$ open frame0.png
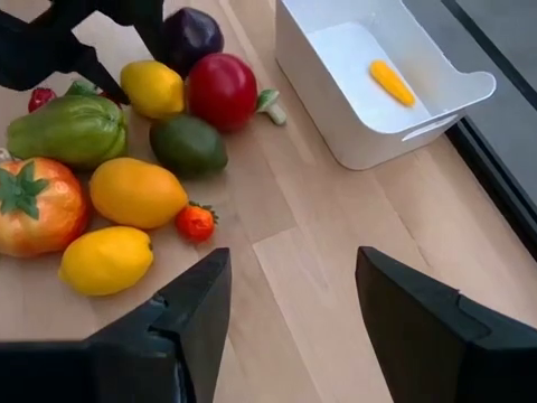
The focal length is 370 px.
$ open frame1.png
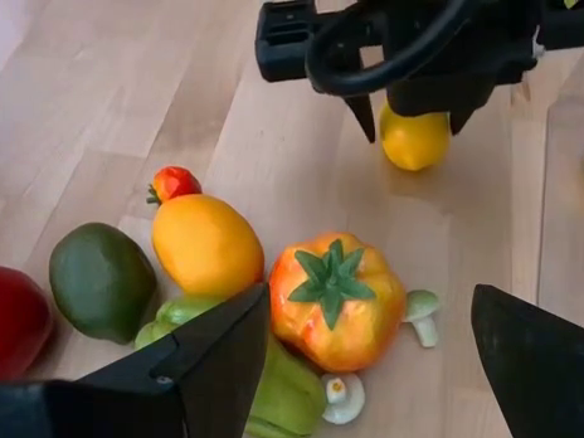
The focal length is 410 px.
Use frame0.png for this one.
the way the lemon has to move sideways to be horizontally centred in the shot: right.
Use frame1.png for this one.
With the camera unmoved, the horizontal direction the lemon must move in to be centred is left.
